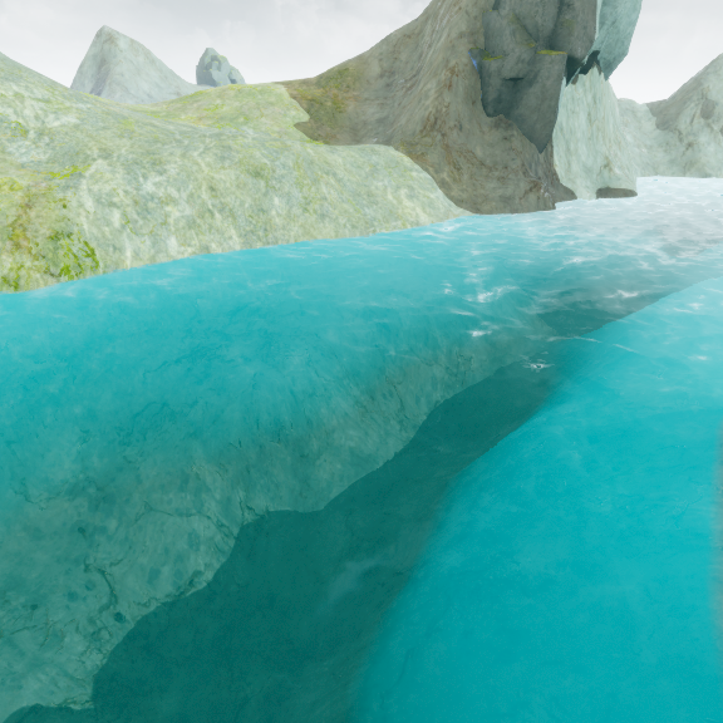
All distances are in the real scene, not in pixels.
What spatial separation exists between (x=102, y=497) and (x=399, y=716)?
9.66 m

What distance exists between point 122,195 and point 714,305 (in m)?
20.4

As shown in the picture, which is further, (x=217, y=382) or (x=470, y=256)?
(x=470, y=256)

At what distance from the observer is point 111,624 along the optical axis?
10.5 meters

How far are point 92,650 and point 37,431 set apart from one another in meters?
5.89

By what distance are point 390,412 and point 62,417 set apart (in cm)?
1060

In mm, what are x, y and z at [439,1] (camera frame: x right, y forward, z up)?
(5851, 29447, 26627)

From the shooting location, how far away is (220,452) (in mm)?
12495

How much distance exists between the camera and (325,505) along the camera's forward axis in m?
13.3

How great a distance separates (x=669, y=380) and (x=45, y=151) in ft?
72.1

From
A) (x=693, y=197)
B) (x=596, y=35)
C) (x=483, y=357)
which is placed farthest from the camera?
(x=693, y=197)

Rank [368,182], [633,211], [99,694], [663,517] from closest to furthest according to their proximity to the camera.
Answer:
[663,517], [99,694], [368,182], [633,211]

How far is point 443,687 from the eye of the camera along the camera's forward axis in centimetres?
582

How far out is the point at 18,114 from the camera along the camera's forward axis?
1598cm

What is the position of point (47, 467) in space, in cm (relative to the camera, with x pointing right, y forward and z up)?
(-870, 1139, -294)

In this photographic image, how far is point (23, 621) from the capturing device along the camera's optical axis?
31.1 ft

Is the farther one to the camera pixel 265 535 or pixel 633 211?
pixel 633 211

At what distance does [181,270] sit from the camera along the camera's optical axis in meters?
15.4

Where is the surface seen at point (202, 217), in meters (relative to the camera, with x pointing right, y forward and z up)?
(-6.37, 16.31, 5.78)

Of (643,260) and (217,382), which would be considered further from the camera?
(643,260)

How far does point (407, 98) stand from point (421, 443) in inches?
983

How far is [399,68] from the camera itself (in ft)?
101

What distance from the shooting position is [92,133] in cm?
1677
